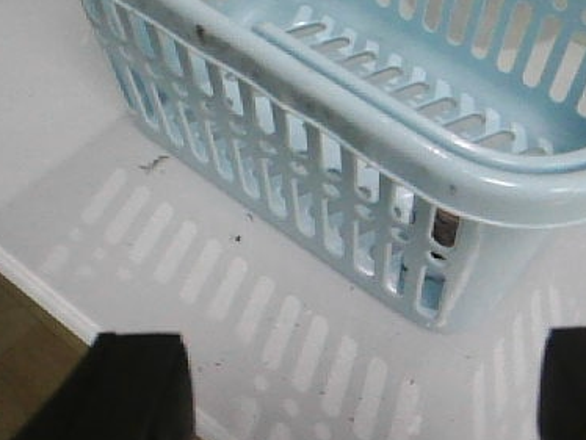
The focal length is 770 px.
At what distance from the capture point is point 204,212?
451mm

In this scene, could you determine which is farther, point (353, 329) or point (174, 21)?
point (353, 329)

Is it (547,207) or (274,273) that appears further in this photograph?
(274,273)

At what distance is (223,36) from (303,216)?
0.15 metres

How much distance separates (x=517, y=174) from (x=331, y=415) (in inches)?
7.61

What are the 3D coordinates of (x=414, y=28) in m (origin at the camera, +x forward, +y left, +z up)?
(0.497, -0.080, 0.125)

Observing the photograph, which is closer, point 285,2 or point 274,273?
point 274,273

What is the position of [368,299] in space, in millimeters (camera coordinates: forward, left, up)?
(419, -41, -43)

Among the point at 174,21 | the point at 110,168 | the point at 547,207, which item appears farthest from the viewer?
the point at 110,168

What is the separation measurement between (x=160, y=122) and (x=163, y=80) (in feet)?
0.18

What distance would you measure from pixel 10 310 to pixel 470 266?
1179 millimetres

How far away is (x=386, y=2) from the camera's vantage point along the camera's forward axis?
50.4 centimetres

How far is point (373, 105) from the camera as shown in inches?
9.91

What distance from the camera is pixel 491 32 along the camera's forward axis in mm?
475

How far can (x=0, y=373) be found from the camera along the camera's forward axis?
130.0cm

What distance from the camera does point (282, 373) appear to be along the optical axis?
0.40 metres

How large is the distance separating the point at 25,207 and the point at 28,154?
0.04 m

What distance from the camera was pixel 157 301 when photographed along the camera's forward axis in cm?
42.1

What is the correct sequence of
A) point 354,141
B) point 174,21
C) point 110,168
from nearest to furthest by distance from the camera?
point 354,141 < point 174,21 < point 110,168

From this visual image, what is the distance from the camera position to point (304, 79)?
258 mm

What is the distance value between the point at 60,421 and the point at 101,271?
346mm

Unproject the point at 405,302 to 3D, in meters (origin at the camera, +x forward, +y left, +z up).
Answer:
(0.392, -0.057, -0.042)

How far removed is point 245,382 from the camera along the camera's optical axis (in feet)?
1.30
